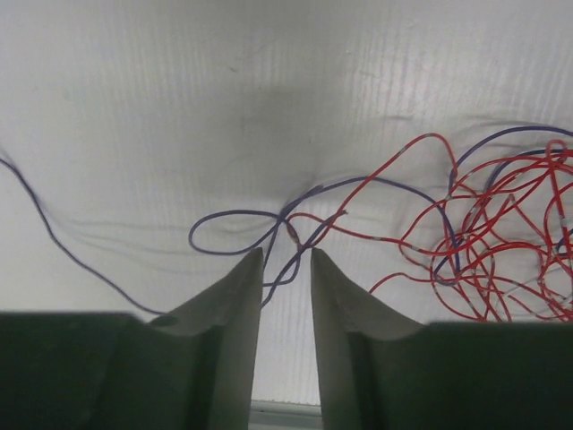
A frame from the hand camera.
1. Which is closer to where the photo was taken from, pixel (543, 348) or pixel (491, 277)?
pixel (543, 348)
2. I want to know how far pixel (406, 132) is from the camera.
approximately 170 millimetres
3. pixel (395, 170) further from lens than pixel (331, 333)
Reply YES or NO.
YES
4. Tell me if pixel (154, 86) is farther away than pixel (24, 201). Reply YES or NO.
NO
